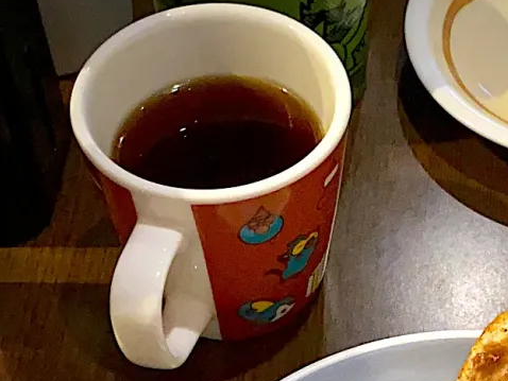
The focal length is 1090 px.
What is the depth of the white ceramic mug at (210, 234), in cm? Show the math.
Endpoints: (180, 7), (180, 366)
Actual size ≈ 11.6 cm
Size in pixels = 366 - 7 = 359 px
Depth = focal length · actual size / size in pixels = 1090 · 11.6 / 359 = 35.2 cm
